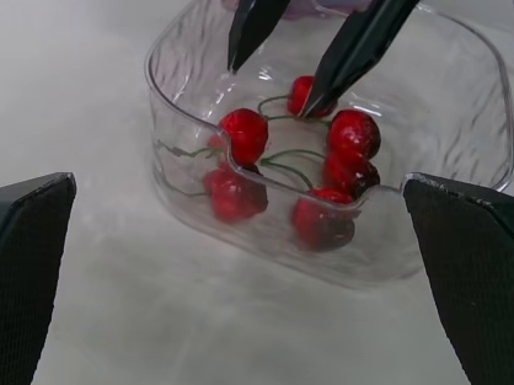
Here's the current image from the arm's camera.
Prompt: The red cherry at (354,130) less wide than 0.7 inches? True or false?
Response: false

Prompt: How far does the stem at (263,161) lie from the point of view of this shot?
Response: 11.0 inches

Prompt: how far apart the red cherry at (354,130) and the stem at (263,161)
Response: 2.1 inches

